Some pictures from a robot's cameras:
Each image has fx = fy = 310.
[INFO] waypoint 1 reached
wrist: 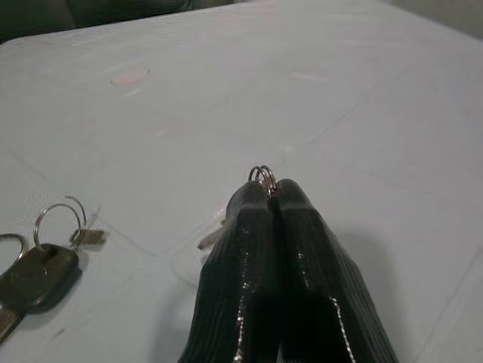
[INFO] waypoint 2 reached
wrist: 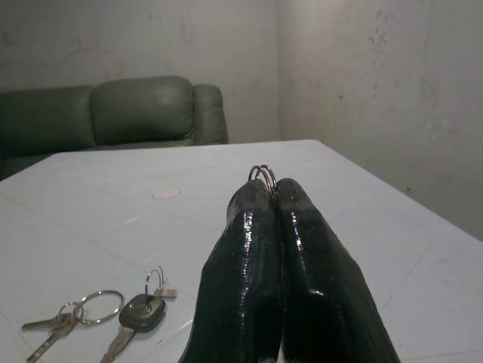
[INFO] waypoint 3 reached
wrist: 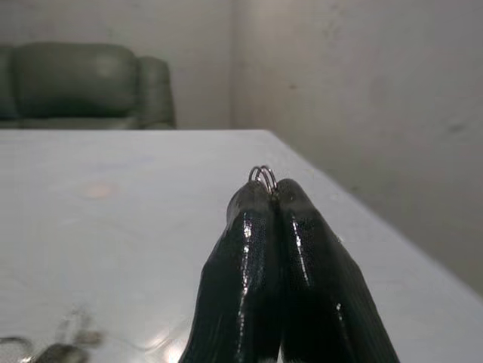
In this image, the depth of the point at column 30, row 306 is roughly 0.246 m.
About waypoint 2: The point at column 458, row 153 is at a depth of 0.535 m.
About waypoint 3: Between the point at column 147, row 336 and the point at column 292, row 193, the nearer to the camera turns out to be the point at column 292, row 193.
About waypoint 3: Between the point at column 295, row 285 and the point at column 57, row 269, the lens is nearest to the point at column 295, row 285.
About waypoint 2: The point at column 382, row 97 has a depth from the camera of 0.751 m.
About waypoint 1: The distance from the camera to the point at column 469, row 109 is 0.227 m.
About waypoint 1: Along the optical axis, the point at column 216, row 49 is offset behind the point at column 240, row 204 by 0.359 m.
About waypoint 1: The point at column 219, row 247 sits 0.068 m from the camera.
